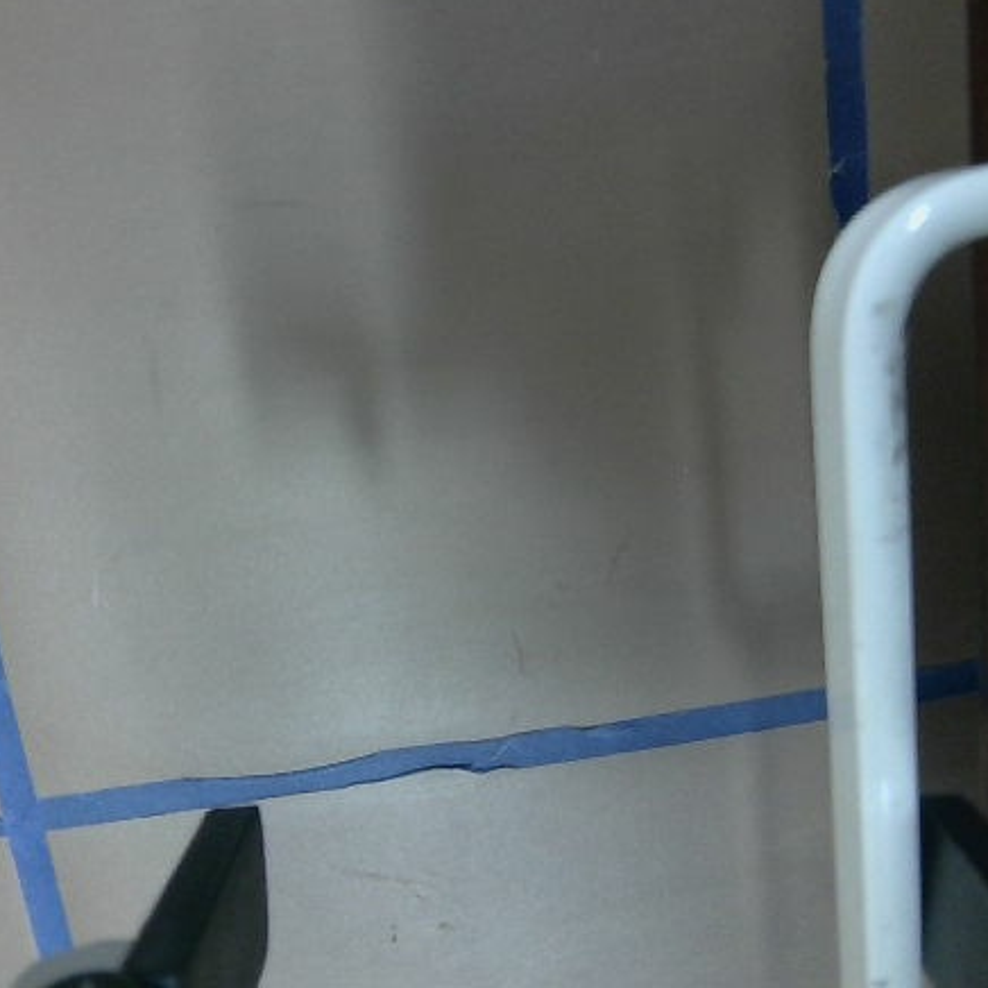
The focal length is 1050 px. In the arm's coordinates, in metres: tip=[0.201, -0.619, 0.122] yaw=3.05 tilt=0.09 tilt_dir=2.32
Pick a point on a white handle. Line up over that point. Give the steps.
White handle: pixel (878, 583)
Where the gripper would land: (513, 581)
Error right in the picture ≈ 0.041 m
Error up in the picture ≈ 0.040 m
Picture right, in the arm's axes = (cos(yaw), sin(yaw)) = (cos(3.05), sin(3.05)) = (-0.996, 0.091)
Picture up, in the arm's axes = (-sin(yaw), cos(yaw)) = (-0.091, -0.996)
Move = error right × picture right + error up × picture up = 0.041 × (-0.996, 0.091) + 0.040 × (-0.091, -0.996) = (-0.044, -0.036) m
Target = tip + move = (0.201, -0.619) + (-0.044, -0.036) = (0.157, -0.655) m
Distance to move = √((-0.044)² + (-0.036)²) = 0.057 m
Already lined up (within 0.02 m)? 0.057 ≥ 0.02, so no
